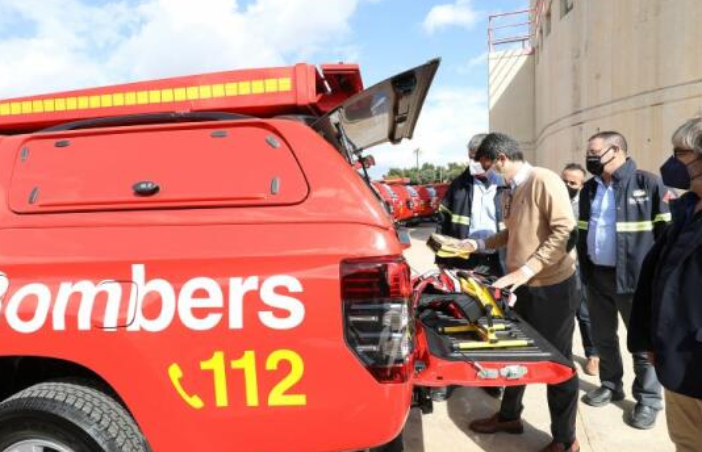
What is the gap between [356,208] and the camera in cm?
197

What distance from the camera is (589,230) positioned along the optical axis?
3899mm

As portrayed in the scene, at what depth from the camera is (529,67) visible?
25.1 meters

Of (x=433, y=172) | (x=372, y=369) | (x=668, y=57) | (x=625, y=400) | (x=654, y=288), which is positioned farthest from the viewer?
(x=433, y=172)

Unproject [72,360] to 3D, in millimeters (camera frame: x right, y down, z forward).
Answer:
(-1078, 523, 1902)

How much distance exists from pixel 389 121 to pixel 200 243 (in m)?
1.48

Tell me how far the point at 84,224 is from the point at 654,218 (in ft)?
12.0

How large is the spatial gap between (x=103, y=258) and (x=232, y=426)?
2.70 ft

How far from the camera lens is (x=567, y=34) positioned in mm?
16745

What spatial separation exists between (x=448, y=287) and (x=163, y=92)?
1961mm

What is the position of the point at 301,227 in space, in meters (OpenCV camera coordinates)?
(-0.19, 0.01, 1.93)

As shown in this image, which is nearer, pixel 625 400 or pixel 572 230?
pixel 572 230

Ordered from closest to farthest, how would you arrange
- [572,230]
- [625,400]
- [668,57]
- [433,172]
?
[572,230], [625,400], [668,57], [433,172]

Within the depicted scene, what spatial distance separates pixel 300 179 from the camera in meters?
2.04

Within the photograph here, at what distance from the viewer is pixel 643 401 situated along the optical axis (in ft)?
11.4

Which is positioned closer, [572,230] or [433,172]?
[572,230]

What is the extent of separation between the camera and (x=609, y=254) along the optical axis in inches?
148

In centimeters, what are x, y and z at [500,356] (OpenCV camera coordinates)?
(69, 61, 230)

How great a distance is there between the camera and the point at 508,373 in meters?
2.20

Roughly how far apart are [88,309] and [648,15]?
1320 centimetres

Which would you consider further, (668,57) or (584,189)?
(668,57)

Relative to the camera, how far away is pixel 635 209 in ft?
11.9

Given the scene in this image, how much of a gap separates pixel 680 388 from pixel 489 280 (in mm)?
1244
